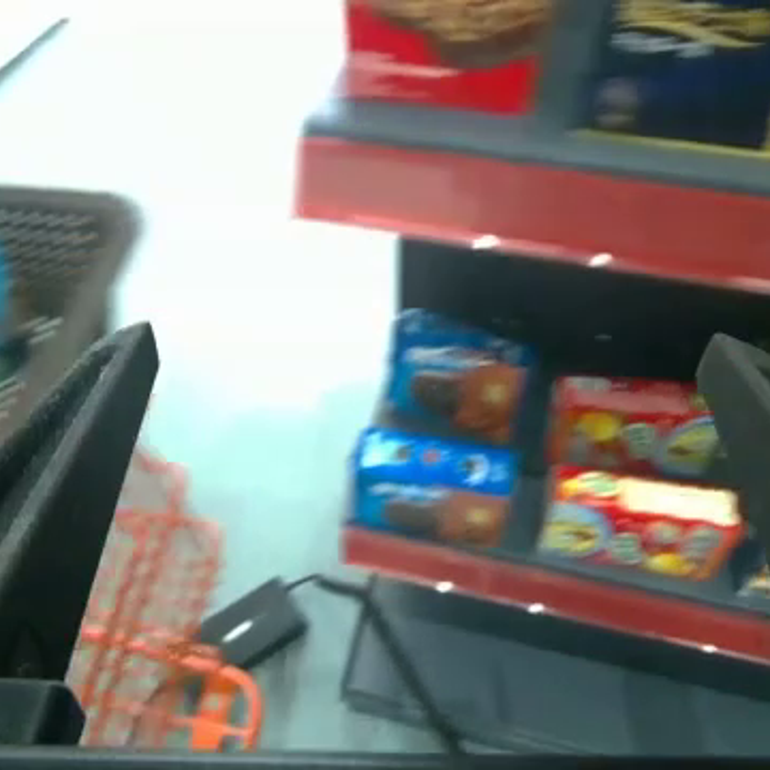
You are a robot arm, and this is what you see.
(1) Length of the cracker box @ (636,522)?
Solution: About 0.151 m.
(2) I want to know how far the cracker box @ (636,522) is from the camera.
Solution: Around 0.575 m.
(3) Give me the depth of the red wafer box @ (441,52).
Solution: 0.326 m.
